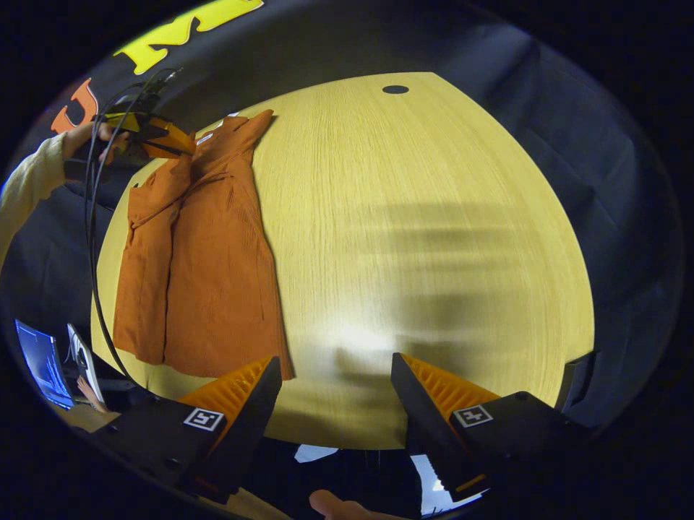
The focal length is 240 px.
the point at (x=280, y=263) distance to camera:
256 mm
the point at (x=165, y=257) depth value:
304 mm
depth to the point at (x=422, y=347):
186 mm
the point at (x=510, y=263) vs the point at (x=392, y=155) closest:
the point at (x=510, y=263)
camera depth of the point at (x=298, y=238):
262 mm
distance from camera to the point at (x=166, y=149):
256 mm
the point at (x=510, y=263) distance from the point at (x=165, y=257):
482 mm
